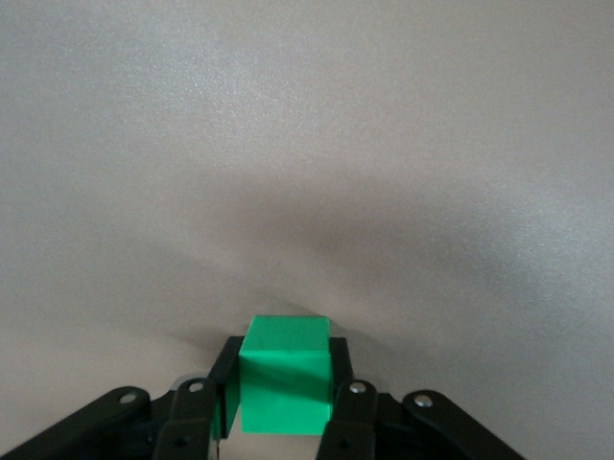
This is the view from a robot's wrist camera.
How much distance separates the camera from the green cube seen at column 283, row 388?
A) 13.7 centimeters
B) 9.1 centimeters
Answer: A) 13.7 centimeters
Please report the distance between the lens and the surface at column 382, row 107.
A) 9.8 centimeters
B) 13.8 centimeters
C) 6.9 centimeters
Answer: B) 13.8 centimeters
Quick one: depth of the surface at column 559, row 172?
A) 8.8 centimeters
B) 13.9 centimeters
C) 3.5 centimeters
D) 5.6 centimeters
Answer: B) 13.9 centimeters
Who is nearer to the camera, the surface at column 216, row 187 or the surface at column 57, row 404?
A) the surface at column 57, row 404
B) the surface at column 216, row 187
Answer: B) the surface at column 216, row 187
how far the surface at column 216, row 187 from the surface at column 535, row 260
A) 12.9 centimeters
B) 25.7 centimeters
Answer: A) 12.9 centimeters
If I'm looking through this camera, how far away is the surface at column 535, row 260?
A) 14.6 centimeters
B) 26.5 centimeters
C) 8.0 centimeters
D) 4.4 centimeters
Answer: A) 14.6 centimeters
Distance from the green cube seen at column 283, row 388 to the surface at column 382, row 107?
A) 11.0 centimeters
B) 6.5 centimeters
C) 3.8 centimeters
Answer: A) 11.0 centimeters
